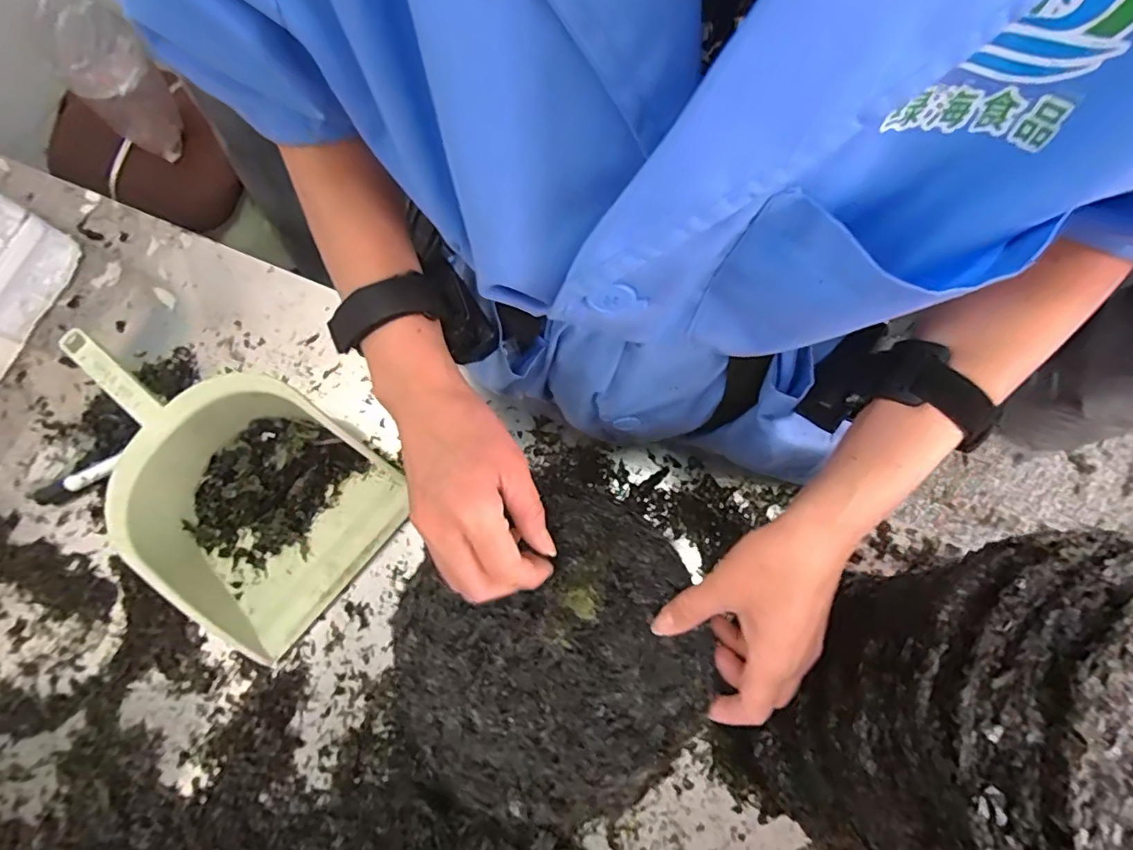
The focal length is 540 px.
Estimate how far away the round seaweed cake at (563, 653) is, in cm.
34.5
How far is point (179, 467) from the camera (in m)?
0.48
